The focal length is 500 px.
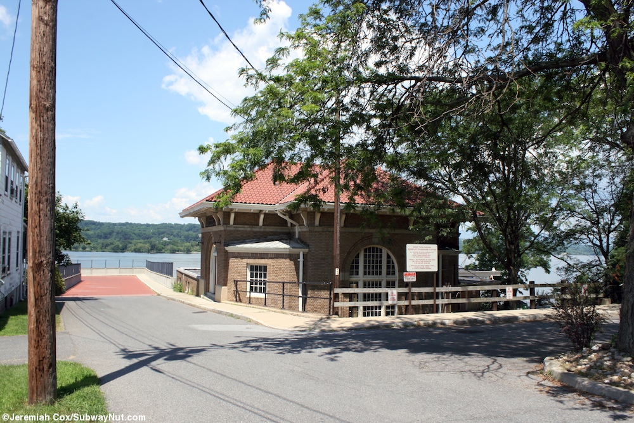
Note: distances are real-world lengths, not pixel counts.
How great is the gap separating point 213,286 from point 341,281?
7.79 m

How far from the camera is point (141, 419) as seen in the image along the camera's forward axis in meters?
5.95

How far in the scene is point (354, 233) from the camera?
21281 mm

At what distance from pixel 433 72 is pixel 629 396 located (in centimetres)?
699

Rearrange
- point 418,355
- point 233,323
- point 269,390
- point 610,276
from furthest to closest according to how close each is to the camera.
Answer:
point 610,276 → point 233,323 → point 418,355 → point 269,390

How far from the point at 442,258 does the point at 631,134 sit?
1482cm

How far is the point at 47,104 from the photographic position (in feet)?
21.0

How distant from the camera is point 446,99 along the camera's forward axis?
38.0 ft

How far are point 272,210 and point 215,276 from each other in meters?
5.60

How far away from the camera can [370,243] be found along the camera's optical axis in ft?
71.3

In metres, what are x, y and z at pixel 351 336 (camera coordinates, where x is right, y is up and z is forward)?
(0.90, -3.25, 12.94)

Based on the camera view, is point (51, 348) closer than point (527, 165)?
Yes

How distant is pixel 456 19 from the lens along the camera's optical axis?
406 inches

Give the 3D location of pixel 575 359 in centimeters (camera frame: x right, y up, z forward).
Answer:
(447, -257, 859)

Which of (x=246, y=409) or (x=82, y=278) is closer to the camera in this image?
(x=246, y=409)

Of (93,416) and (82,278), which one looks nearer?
(93,416)

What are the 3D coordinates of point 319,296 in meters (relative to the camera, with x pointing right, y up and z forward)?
(0.09, -3.56, 20.83)

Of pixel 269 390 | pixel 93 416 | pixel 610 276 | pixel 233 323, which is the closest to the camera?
pixel 93 416

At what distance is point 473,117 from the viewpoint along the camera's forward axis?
1101 centimetres

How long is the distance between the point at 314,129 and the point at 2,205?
1398cm

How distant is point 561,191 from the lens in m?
21.6

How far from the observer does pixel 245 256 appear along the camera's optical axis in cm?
2166

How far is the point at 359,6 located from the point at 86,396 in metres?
8.54
